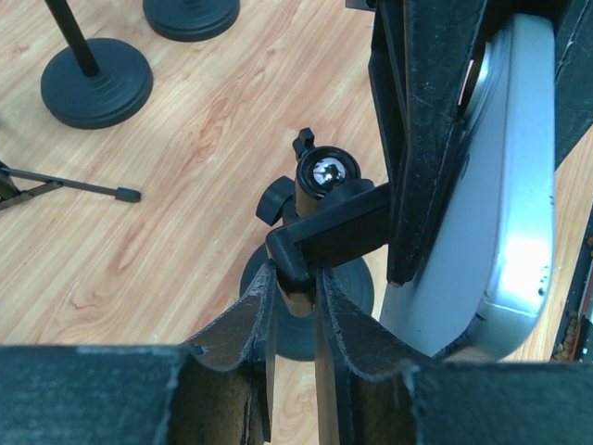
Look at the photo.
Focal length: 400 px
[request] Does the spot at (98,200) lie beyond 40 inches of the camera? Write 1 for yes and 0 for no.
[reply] 0
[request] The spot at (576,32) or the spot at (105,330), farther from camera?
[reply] The spot at (105,330)
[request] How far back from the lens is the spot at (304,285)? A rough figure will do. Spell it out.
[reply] Five inches
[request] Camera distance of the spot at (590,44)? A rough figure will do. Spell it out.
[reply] Three inches
